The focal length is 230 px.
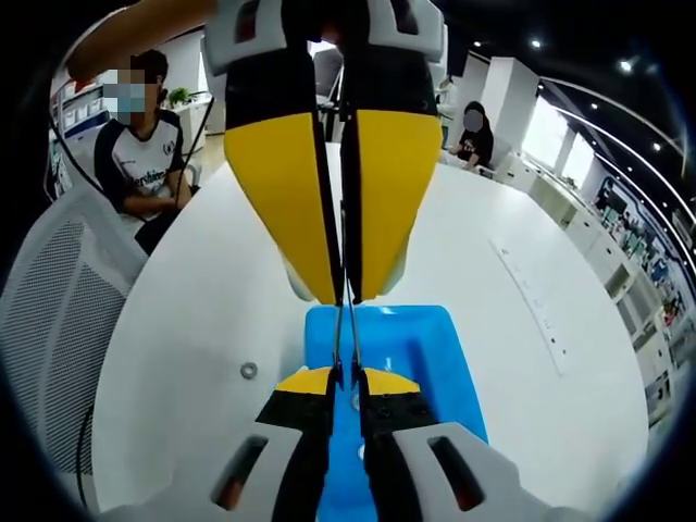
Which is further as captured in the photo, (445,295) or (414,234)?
(414,234)

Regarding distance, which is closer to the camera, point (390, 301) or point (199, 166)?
point (390, 301)

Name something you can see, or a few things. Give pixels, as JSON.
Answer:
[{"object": "tweezers", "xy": [337, 340]}]

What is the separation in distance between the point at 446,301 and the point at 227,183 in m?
0.439

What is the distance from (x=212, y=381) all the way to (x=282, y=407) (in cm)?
13.7

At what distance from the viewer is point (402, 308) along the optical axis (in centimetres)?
18.3

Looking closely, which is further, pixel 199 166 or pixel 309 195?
pixel 199 166

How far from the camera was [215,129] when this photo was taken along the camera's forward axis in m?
3.000

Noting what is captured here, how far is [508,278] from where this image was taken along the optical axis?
323mm

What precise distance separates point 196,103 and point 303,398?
3783mm

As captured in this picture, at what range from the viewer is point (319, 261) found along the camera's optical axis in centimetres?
5.3

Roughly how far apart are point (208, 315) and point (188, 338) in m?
0.033

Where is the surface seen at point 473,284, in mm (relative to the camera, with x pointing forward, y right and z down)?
(298, 177, 27)

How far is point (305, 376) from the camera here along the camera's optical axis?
9.1 centimetres

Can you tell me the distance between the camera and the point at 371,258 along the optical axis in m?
0.055

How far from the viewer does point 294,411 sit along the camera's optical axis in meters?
0.067

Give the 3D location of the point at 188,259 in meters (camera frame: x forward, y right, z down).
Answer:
(0.243, -0.207, -0.008)

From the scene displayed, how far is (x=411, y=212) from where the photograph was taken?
0.051m
